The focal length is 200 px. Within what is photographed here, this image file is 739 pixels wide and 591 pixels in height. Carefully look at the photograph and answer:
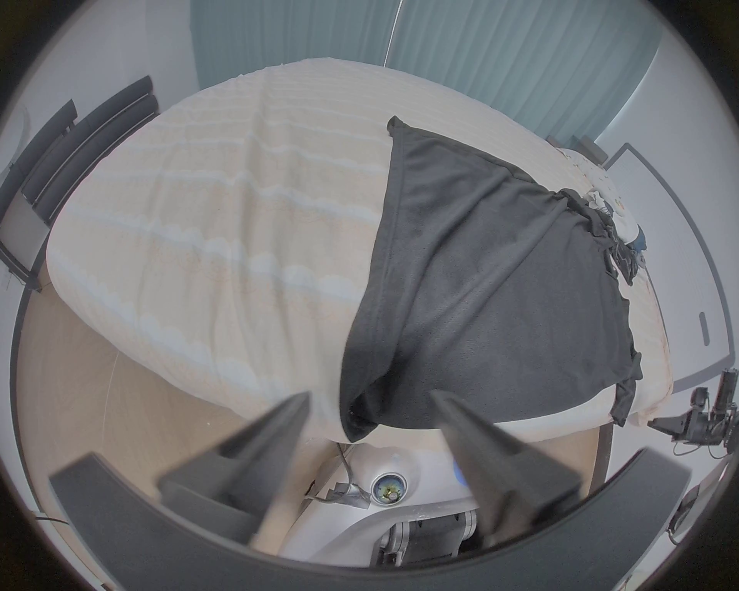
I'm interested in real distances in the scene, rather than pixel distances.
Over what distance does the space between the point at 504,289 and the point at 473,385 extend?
0.090 m

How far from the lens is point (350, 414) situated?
0.368ft

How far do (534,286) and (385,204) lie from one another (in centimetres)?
17.7

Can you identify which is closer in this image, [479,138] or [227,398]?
[227,398]

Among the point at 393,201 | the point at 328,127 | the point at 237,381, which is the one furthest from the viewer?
the point at 328,127

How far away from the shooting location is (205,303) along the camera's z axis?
0.111 meters

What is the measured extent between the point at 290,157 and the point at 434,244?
0.182 m

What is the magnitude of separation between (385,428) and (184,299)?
6.45 inches

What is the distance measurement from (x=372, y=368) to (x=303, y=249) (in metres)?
0.096

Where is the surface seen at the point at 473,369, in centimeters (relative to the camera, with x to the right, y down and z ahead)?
(7.5, 5.3, 12.8)

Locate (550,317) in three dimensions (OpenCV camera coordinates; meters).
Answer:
(0.192, 0.024, 0.165)

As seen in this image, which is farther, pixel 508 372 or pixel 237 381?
pixel 508 372

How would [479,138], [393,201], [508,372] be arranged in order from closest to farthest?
[508,372] → [393,201] → [479,138]

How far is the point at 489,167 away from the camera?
262 millimetres

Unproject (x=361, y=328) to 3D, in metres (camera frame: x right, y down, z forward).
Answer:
(-0.005, 0.021, 0.127)

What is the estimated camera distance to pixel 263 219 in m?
0.145

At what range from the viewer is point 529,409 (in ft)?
0.408

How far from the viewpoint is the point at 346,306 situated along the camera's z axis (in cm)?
13.2

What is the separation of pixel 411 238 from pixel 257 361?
14.8 centimetres

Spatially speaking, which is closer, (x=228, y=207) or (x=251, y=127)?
(x=228, y=207)

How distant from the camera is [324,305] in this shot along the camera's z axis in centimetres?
12.9

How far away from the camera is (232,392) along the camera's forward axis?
0.346ft

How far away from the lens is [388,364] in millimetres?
121
